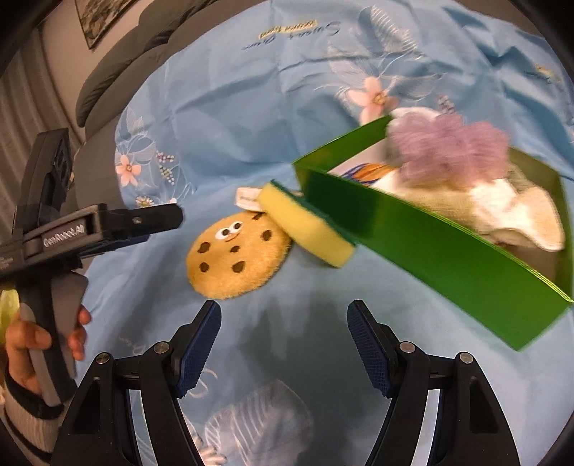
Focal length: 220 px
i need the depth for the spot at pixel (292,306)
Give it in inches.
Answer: 7.3
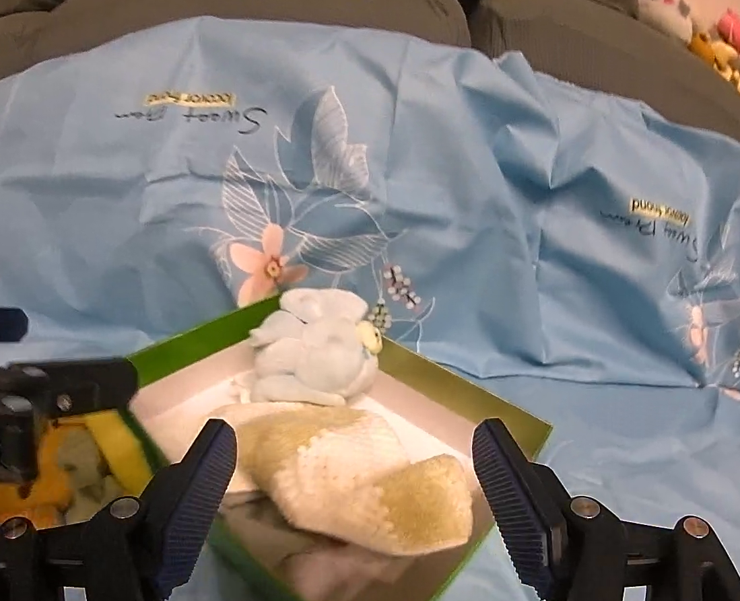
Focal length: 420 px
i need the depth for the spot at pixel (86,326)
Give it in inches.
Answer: 16.1
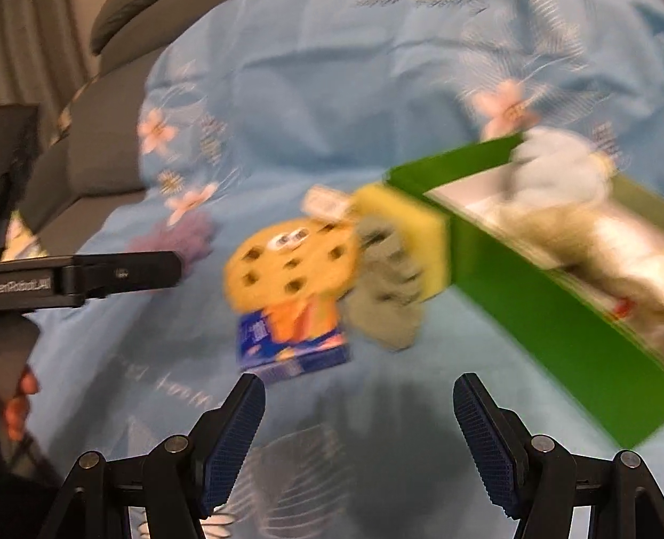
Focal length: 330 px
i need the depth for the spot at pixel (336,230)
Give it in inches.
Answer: 11.5
